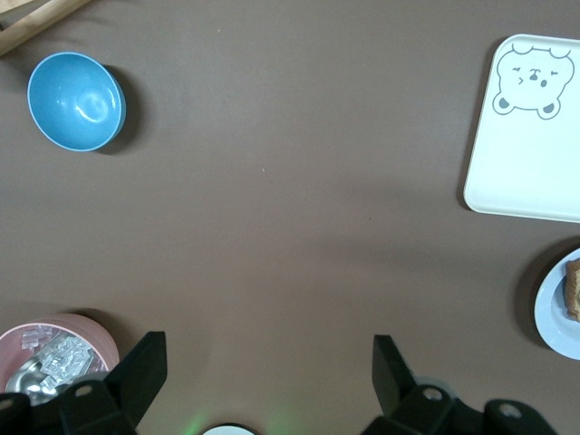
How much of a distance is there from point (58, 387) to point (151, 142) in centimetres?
44.5

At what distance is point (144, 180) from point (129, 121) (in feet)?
0.312

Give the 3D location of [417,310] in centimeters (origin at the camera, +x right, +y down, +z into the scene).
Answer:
(22.1, 15.8, 62.2)

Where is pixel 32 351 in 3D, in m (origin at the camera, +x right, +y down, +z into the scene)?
(-0.453, 0.226, 0.606)

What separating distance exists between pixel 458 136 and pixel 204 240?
1.465ft

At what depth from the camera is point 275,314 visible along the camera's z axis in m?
0.628

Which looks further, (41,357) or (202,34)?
(41,357)

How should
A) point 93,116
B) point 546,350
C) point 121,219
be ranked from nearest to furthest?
1. point 93,116
2. point 121,219
3. point 546,350

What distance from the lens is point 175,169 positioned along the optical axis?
0.571 meters

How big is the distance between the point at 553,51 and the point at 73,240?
821mm

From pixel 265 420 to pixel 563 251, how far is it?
2.039ft

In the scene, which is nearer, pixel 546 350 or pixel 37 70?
pixel 37 70

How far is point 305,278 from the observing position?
2.006 ft

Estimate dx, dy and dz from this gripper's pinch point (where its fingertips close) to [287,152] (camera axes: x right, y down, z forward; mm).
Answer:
(2, -172, 397)

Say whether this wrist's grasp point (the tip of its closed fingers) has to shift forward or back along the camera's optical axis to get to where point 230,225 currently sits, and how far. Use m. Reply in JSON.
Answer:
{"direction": "forward", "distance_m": 0.427}

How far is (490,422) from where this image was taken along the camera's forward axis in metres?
0.094

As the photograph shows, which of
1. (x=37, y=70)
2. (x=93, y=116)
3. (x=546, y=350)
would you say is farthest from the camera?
(x=546, y=350)

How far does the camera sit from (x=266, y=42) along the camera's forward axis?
1.719 feet

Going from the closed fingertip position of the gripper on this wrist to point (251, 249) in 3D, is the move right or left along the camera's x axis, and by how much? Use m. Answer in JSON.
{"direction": "left", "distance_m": 0.060}

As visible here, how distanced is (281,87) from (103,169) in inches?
12.51

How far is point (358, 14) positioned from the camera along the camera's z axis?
1.685 feet

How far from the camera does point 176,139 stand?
22.01 inches

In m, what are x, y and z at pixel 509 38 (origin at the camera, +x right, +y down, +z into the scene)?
(0.320, -0.270, 0.513)

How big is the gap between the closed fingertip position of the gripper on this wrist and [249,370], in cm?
54.2

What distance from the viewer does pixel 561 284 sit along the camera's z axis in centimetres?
58.4

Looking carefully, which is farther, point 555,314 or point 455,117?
point 555,314

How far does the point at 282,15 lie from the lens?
51.5 cm
